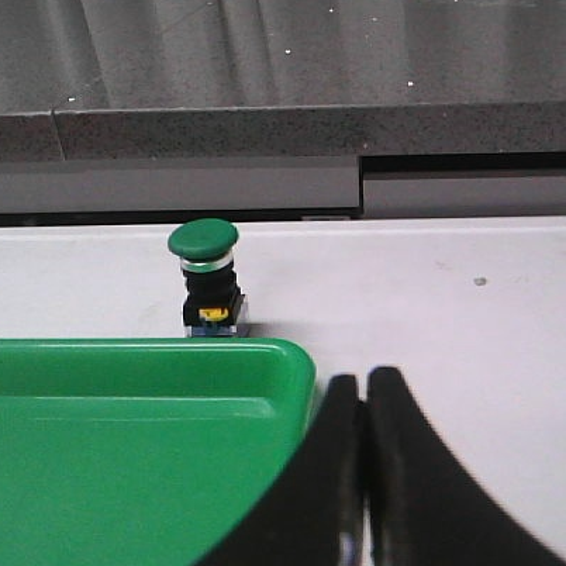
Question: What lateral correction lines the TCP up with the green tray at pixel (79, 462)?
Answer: Left by 14.0 centimeters.

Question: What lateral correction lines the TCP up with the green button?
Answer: Left by 9.0 centimeters.

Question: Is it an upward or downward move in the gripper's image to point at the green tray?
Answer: Down.

